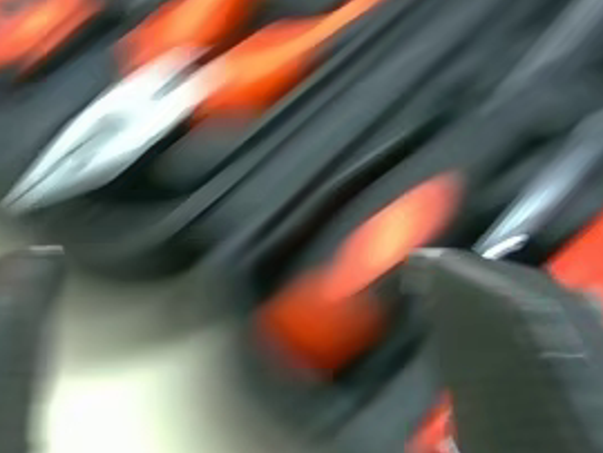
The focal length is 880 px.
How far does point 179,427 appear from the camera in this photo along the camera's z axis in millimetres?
192

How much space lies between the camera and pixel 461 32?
0.271 m

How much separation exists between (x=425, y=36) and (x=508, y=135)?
4.3 centimetres

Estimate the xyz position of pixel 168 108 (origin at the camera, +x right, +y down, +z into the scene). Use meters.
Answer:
(-0.035, -0.031, 0.234)

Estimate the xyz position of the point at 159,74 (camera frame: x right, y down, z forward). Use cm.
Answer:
(-3.9, -4.1, 24.2)

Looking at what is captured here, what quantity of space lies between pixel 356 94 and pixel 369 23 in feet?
0.096

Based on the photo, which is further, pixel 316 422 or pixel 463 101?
pixel 463 101

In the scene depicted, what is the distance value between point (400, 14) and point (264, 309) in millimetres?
108

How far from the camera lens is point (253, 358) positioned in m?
0.201

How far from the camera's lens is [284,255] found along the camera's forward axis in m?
0.213

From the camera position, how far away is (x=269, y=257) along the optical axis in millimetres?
211

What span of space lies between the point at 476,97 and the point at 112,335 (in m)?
0.120

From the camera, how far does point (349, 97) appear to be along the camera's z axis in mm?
244

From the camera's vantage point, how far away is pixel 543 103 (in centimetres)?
25.3

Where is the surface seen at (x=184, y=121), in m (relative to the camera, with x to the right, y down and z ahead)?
(-0.031, -0.027, 0.231)

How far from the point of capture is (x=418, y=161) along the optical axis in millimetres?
233

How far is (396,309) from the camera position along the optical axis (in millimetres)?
201

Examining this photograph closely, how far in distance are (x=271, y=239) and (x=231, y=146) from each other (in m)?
0.031

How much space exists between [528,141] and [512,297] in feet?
0.557
